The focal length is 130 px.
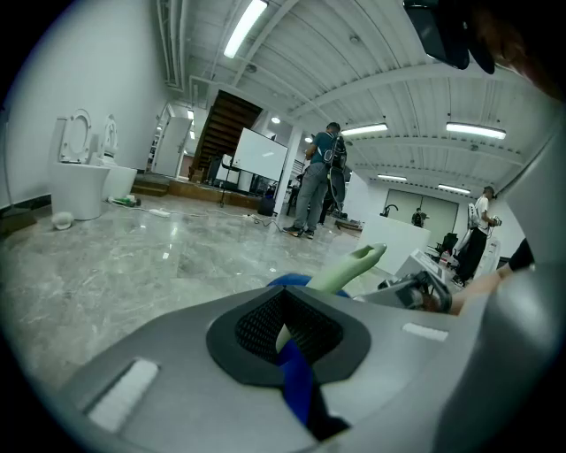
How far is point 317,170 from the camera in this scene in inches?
63.57

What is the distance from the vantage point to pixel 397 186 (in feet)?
15.436

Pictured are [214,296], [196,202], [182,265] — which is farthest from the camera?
[196,202]

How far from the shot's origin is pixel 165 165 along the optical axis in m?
2.981

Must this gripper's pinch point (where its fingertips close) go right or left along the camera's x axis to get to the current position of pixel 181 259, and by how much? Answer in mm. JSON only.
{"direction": "left", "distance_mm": 540}

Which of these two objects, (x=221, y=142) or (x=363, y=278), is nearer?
(x=363, y=278)

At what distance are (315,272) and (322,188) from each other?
1.206 m

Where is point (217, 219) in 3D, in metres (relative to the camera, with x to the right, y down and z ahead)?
(-0.774, -0.035, 1.462)

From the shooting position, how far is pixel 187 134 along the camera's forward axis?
3.045 m

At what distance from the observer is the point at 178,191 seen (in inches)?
85.67

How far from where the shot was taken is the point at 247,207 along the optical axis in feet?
10.045

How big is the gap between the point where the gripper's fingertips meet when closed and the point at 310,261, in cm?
99.1

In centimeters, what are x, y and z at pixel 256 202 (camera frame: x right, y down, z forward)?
(-66.4, -50.1, 316.2)

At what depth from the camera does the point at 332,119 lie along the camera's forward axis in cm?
278.8

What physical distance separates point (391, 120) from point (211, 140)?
479.6cm

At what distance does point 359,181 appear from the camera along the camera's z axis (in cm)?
587.5

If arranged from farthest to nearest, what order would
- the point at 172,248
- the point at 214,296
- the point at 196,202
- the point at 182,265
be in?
the point at 196,202 > the point at 172,248 > the point at 182,265 > the point at 214,296

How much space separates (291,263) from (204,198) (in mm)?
2430

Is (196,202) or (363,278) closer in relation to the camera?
(363,278)

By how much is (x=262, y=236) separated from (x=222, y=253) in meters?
0.581

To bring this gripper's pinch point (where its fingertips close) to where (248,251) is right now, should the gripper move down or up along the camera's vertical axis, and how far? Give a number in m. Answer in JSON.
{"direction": "down", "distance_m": 0.152}

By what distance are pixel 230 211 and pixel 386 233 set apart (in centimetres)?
220.9

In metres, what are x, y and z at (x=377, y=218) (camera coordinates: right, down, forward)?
(1.075, -0.056, 1.369)

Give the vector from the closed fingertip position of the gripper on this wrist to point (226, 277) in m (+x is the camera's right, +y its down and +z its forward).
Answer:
(-0.283, 0.208, 0.474)

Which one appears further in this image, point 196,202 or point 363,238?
point 196,202

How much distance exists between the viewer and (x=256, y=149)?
254.4cm

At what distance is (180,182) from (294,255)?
260.2cm
